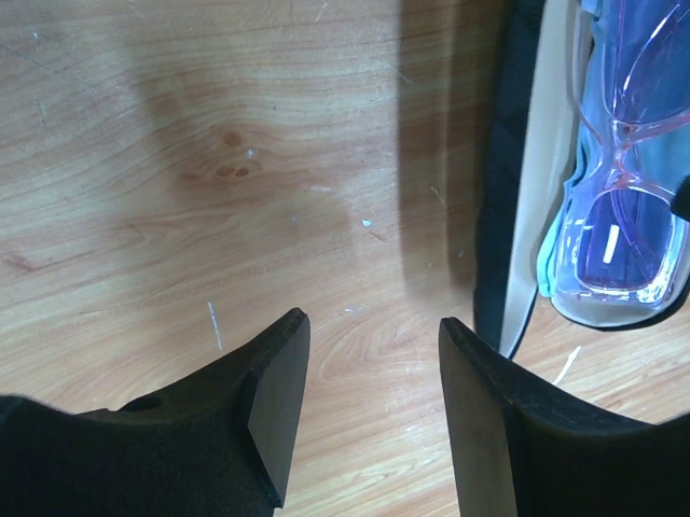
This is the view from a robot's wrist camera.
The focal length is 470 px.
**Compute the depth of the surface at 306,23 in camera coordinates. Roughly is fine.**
It's roughly 14 cm from the lens.

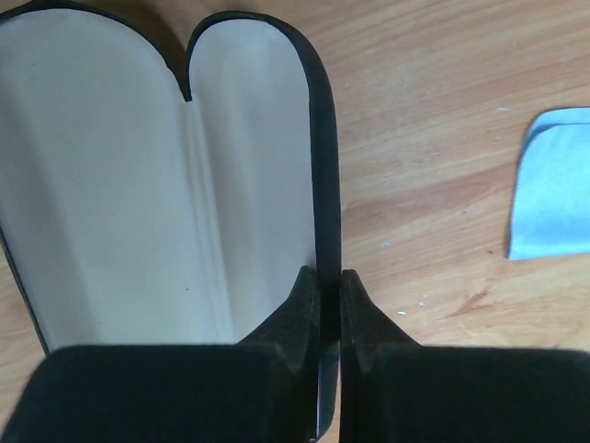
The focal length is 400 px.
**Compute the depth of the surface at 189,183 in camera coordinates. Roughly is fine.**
It's roughly 16 cm from the lens.

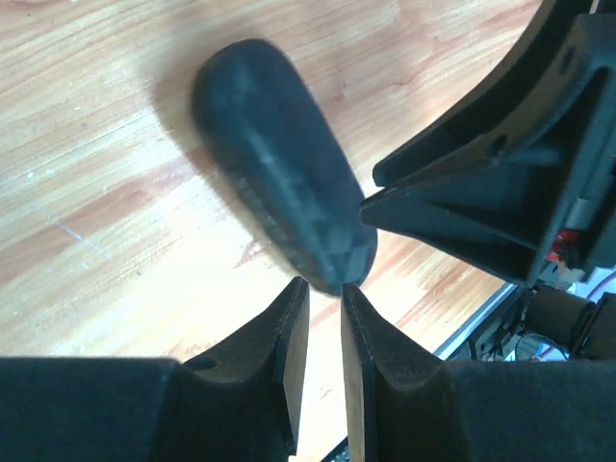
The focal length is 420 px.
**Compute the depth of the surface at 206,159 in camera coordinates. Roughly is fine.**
It's roughly 23 cm from the lens.

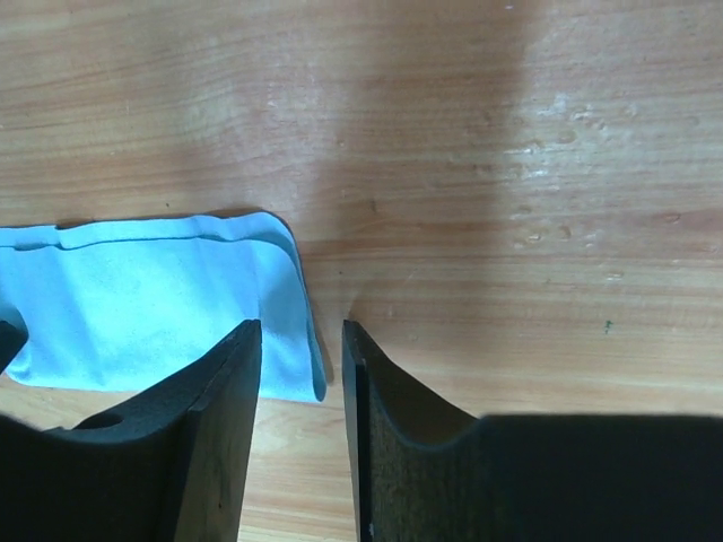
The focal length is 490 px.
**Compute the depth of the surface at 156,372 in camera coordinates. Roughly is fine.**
It's roughly 17 cm from the lens.

